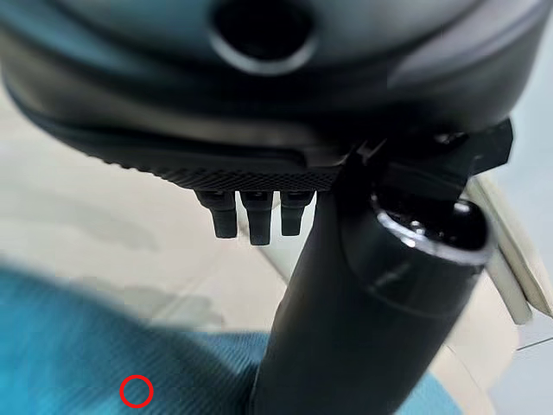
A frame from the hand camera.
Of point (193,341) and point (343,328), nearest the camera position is point (343,328).
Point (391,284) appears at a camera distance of 64 millimetres.
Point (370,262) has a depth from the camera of 65 millimetres.
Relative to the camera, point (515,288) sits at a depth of 541 millimetres.
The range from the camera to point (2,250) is 150 millimetres.
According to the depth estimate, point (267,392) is 100 millimetres from the camera.
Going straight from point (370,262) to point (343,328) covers 23 millimetres.
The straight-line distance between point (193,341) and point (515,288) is 677 millimetres.
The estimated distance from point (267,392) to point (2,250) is 173 millimetres.
